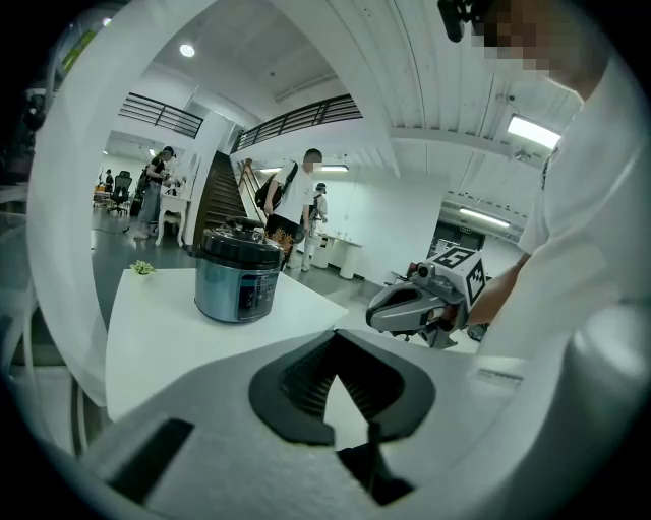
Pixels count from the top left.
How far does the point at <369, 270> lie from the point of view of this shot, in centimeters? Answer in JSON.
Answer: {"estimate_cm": 326.0}
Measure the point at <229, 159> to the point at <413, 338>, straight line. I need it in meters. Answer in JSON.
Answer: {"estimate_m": 7.312}
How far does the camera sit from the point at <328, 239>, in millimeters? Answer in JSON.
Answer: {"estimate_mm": 3327}
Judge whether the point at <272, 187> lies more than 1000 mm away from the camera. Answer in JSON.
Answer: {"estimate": true}
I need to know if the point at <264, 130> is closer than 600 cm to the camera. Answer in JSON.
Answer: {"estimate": true}
